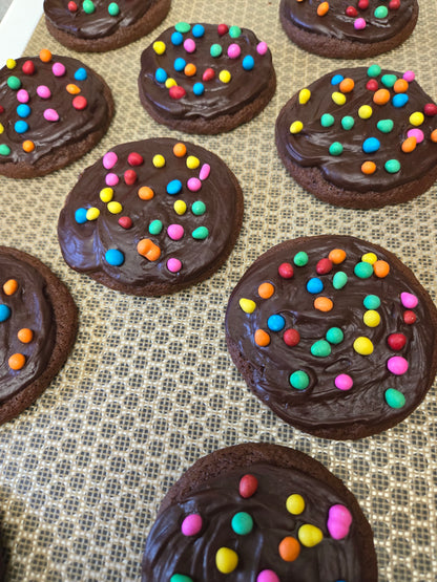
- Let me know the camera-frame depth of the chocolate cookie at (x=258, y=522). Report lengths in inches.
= 7.5
